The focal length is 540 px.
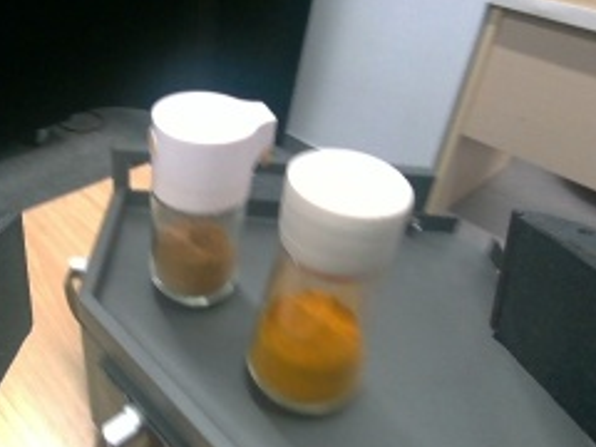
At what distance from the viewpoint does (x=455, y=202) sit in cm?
195.4

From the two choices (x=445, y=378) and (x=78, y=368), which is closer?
(x=445, y=378)

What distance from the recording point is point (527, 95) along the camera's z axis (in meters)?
1.451

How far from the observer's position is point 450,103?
1.572m

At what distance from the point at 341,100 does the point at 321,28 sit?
0.238m

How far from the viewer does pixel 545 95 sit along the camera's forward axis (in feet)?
4.679

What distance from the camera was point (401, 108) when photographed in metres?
1.673

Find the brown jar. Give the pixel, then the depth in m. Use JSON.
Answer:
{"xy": [202, 207], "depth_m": 0.301}

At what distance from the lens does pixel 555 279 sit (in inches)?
3.64

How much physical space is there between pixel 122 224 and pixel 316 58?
149.5 cm

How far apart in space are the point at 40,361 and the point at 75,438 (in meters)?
0.084

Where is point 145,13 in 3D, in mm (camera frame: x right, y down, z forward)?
(-515, -711, 1740)

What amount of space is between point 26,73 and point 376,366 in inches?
61.68

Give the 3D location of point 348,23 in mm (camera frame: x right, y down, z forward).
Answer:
(150, -610, 1662)

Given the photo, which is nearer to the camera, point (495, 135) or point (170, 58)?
point (495, 135)

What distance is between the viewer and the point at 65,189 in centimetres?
164.2

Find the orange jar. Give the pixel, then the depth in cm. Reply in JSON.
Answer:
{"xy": [334, 276], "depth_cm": 25.3}

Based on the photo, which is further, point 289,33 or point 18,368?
point 289,33

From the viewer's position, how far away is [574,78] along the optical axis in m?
1.365
